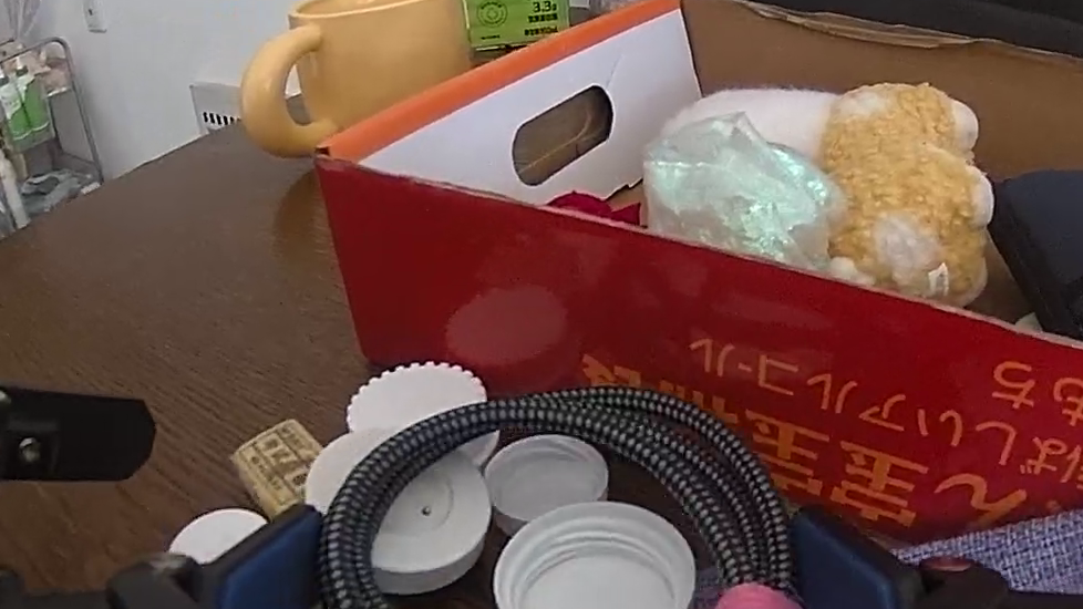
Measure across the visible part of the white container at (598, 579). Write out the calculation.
Physical size: about 3.6 cm
Edges: (494, 589), (693, 589)
Size in pixels = 693 - 494 = 199 px
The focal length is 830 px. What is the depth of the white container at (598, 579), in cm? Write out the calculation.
Distance from the camera = focal length * physical size / size in pixels = 830 * 3.6 / 199 = 15.0 cm
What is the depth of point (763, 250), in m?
0.21
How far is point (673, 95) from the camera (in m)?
0.37
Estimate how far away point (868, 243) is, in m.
0.23
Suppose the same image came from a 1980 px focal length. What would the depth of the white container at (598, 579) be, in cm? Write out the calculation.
Distance from the camera = focal length * physical size / size in pixels = 1980 * 3.6 / 199 = 35.8 cm
